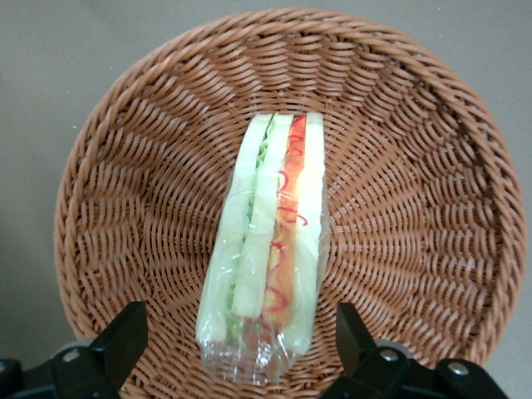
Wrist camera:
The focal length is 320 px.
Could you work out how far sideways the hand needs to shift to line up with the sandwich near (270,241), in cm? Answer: Right: 1.3 centimeters
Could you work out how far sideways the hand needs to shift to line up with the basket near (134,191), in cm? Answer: Left: 8.5 centimeters
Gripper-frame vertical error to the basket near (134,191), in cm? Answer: Up: 4.9 centimeters
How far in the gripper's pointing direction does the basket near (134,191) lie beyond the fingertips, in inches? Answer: 3.2 inches
